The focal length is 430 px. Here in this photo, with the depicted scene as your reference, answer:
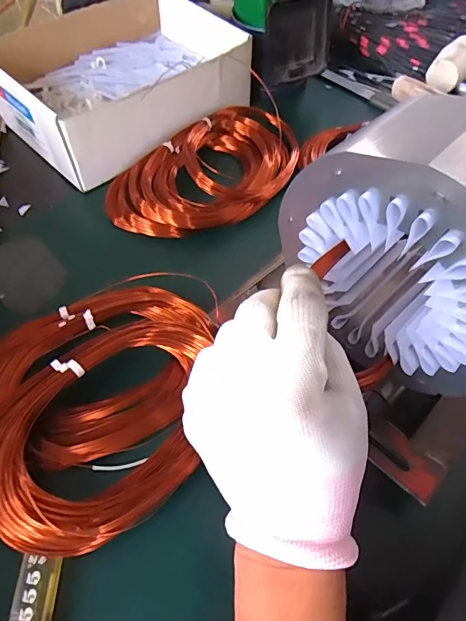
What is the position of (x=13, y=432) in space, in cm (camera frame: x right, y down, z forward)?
(-13.9, 7.8, 27.6)

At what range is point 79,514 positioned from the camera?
266 mm

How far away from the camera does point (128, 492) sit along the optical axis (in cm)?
27.7

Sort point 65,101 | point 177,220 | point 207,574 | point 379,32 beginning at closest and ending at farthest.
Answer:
point 207,574 → point 177,220 → point 65,101 → point 379,32

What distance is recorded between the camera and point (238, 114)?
482 millimetres

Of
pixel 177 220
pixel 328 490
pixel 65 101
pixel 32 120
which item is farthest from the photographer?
pixel 65 101

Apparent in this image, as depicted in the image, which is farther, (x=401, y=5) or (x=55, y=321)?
(x=401, y=5)

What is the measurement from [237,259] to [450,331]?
0.25 m

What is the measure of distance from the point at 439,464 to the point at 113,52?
553mm

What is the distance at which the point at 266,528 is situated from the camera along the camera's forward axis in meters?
0.20

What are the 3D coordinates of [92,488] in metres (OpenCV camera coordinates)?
(-0.093, 0.118, 0.283)

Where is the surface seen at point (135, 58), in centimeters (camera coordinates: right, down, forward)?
(-11.4, -29.7, 52.1)

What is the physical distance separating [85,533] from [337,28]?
0.67m

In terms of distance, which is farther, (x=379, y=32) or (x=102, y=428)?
(x=379, y=32)

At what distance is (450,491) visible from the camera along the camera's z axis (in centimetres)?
29.1

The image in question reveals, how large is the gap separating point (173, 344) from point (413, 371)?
0.17 meters

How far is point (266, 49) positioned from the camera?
49.7cm

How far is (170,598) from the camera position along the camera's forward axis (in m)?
0.25

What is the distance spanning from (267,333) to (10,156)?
43.0cm

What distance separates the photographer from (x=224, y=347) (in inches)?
8.50

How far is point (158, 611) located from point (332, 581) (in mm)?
112

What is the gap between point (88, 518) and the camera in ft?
0.86

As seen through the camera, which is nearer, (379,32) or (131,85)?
(131,85)
